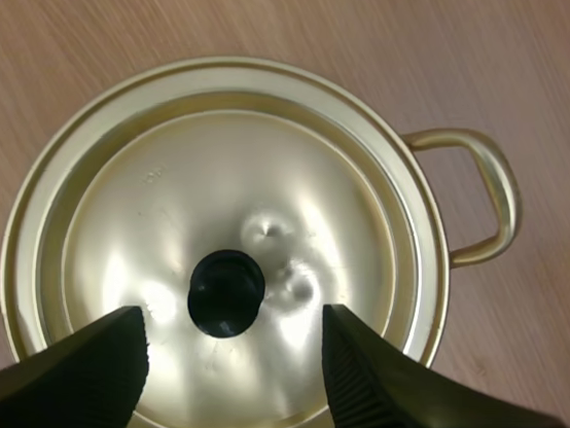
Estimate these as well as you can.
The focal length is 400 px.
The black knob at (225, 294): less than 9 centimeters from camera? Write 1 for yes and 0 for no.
0
